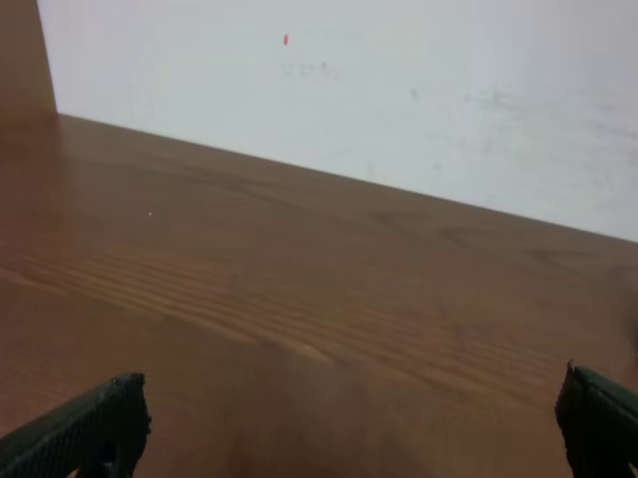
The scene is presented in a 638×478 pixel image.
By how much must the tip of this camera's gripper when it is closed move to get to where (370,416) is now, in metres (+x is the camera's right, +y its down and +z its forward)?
(0.030, 0.086, 0.194)

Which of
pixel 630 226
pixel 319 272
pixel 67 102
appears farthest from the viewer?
pixel 67 102

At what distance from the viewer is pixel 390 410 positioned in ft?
0.965

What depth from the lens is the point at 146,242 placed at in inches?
16.91

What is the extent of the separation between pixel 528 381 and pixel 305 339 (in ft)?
0.591

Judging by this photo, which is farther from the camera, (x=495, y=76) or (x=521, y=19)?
(x=495, y=76)

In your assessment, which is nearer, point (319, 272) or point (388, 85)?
point (319, 272)

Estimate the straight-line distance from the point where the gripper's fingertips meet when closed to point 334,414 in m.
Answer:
0.210

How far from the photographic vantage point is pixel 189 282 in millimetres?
386

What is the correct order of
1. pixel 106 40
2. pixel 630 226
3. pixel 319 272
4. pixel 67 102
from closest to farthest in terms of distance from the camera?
1. pixel 319 272
2. pixel 630 226
3. pixel 106 40
4. pixel 67 102

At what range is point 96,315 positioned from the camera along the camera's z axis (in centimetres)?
33.9

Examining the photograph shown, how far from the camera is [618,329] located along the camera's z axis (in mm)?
401

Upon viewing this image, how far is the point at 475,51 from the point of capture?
0.507m

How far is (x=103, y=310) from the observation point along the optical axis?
1.134 feet

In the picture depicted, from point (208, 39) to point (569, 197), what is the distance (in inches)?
20.86

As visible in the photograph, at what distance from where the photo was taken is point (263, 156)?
646mm

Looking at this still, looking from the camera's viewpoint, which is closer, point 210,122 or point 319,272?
point 319,272

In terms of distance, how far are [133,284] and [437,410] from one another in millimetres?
265

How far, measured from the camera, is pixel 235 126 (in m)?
0.634

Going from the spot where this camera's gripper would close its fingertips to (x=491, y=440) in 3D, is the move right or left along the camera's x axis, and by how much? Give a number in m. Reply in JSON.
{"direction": "right", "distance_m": 0.111}

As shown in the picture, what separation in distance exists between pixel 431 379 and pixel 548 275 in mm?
235

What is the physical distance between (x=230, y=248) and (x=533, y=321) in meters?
0.302

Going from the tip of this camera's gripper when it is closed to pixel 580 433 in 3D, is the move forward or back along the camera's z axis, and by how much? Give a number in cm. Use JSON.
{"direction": "back", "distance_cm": 2.1}

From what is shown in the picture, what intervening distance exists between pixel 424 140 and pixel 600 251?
0.270m

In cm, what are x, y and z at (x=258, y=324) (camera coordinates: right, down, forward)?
(-4.8, 6.9, 35.2)

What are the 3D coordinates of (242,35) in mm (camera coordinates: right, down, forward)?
(-99, -266, 567)

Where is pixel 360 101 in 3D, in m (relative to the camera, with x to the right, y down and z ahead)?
(0.056, -0.183, 0.571)
